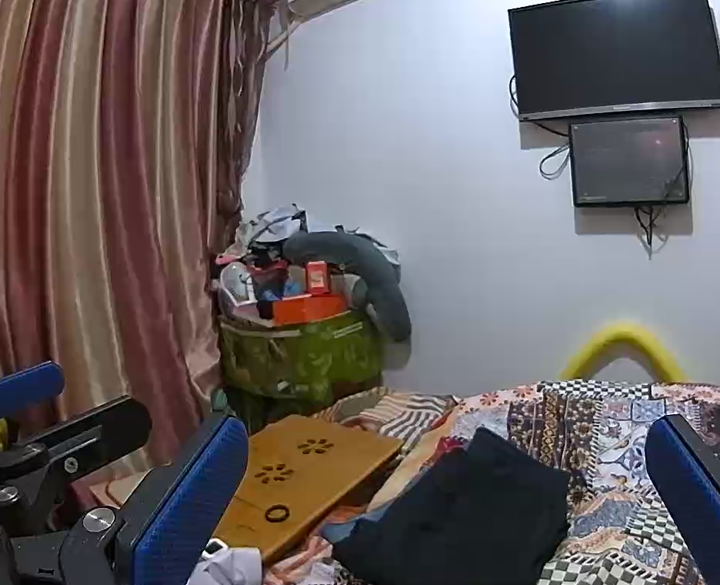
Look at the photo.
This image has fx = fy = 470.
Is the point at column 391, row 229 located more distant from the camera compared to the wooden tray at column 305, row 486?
yep
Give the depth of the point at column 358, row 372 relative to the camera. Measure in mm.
approx. 1900 mm
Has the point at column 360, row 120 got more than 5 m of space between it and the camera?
nope
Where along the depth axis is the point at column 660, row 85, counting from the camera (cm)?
approx. 118.7 cm
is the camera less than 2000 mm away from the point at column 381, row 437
yep
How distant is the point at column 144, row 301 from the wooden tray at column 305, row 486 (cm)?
approx. 119.7 cm
